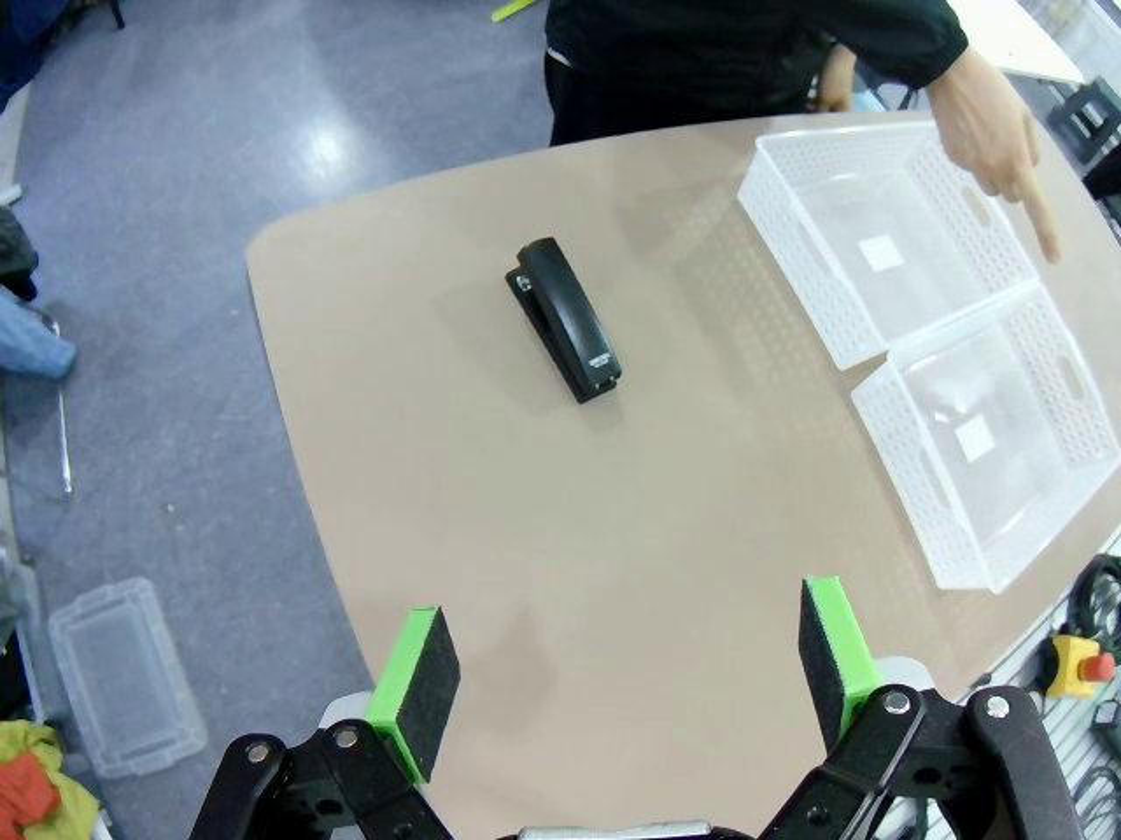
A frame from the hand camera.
**From the camera, how far is the black stapler?**
17.1in.

**What is the length of the black stapler at its widest or tallest, whichever is longer?**
4.7in.

**If I drew a straight line from the worktop near (528,527) to the black stapler near (564,319), how long would it be?**
5.7in.

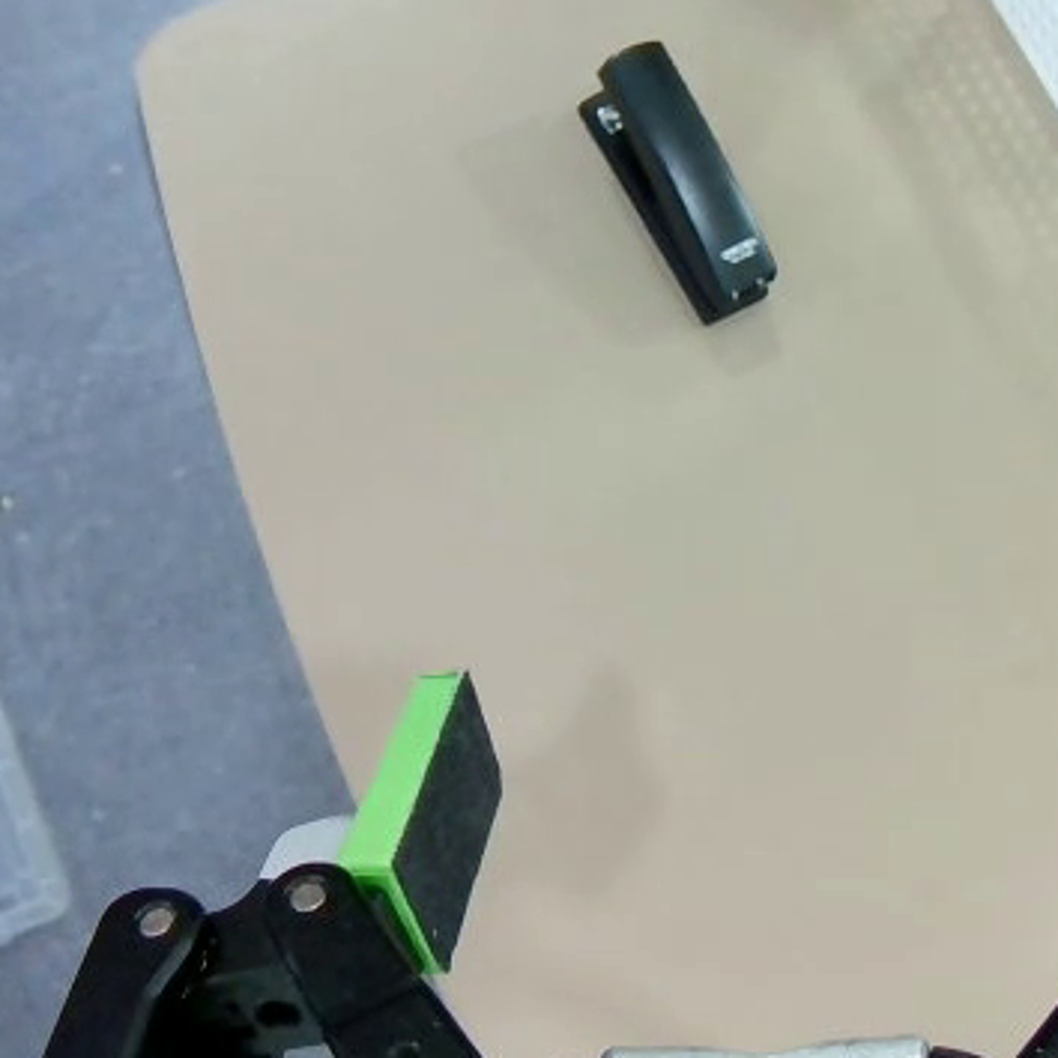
**From the camera, how far is the stapler?**
17.1in.

**What is the length of the stapler at its widest or tallest, whichever is longer?**
4.7in.

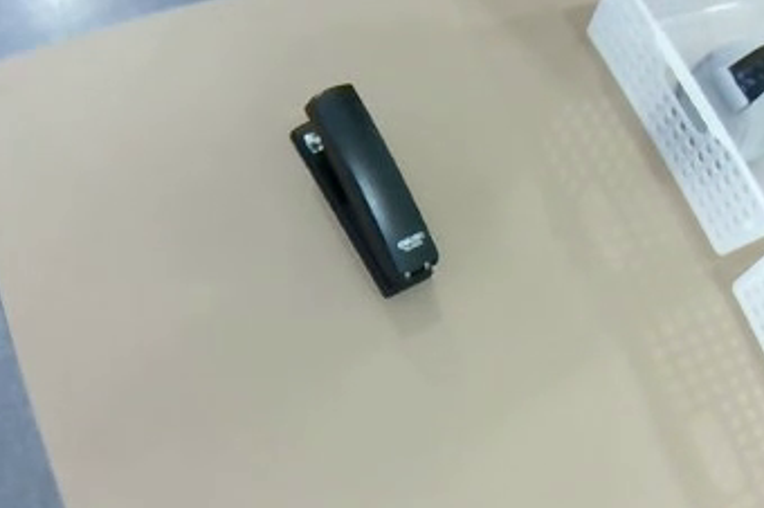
**From the camera, how far is the black stapler?**
17.1in.

